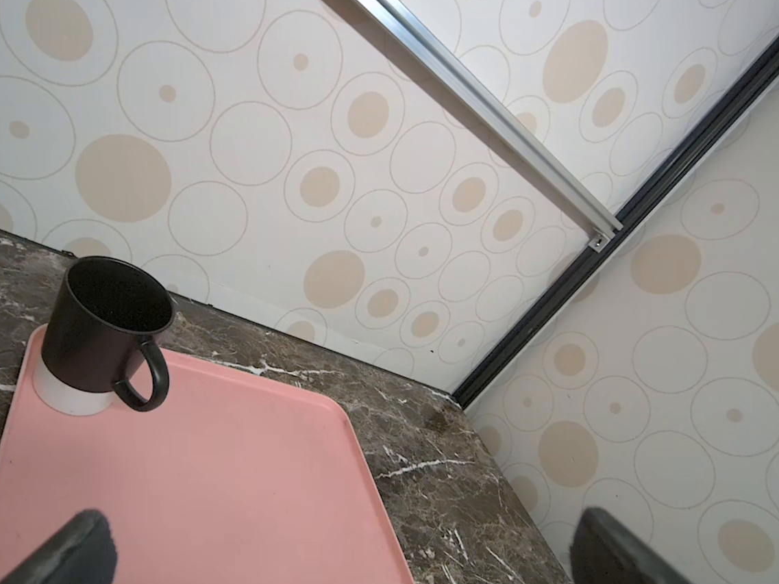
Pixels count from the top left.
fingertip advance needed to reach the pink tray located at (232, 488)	23.5 cm
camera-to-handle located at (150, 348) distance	36.3 cm
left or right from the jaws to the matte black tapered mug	Left
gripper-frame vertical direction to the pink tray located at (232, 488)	Down
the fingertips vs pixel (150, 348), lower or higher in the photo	Lower
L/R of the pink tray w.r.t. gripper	Left
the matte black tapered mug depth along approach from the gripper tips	29.3 cm
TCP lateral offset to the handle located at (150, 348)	14.9 cm left
